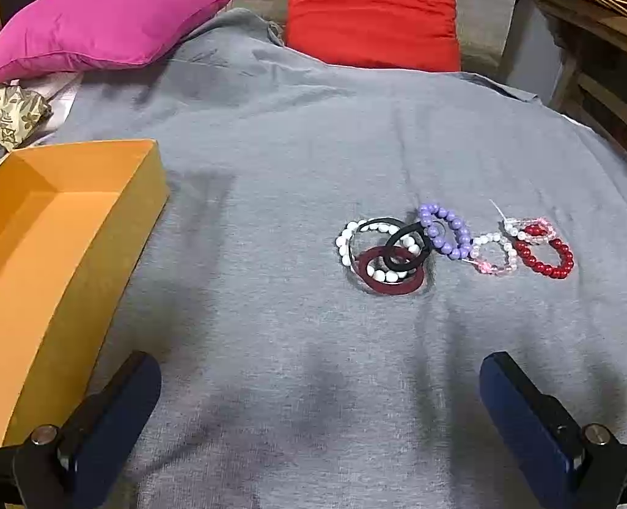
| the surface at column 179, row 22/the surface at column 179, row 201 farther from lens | the surface at column 179, row 22 |
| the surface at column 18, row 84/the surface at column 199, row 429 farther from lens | the surface at column 18, row 84 |
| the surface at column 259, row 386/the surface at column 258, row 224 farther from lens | the surface at column 258, row 224 |
